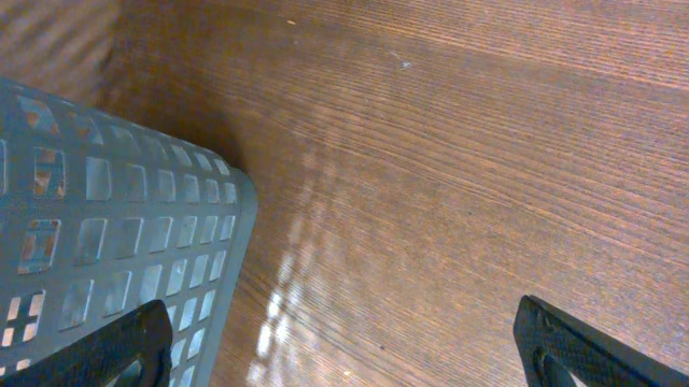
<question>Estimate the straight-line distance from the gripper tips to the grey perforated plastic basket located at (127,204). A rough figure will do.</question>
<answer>16 centimeters, roughly.</answer>
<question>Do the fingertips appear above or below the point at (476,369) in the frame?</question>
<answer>In the frame, the fingertips are above the point at (476,369).</answer>
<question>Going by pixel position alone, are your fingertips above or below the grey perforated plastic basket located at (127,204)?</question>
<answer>In the photo, the fingertips are below the grey perforated plastic basket located at (127,204).</answer>
